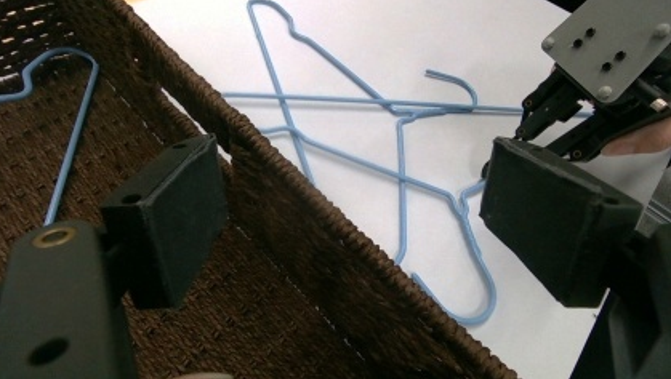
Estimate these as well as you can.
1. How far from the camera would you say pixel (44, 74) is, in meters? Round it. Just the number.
0.28
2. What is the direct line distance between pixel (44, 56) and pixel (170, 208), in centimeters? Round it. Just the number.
29
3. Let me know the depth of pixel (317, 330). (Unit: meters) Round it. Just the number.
0.21
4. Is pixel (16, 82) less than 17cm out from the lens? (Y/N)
N
